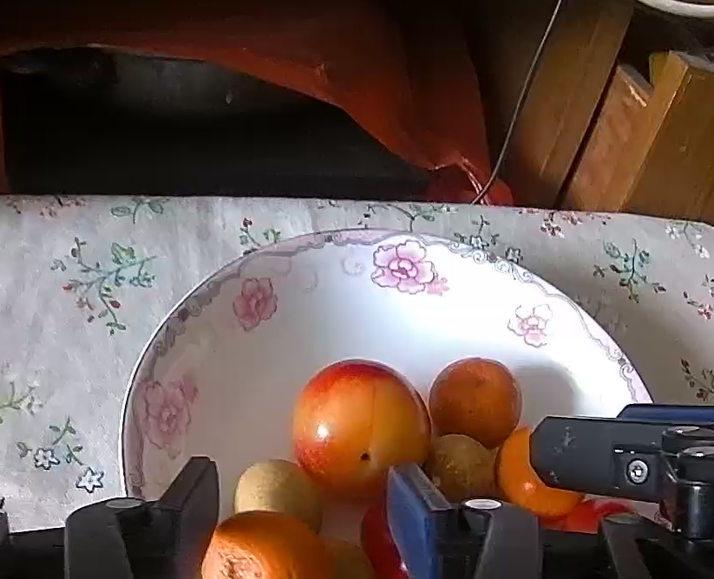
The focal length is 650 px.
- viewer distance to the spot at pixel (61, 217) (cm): 28.7
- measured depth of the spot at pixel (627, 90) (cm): 37.6
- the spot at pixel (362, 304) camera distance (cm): 25.9
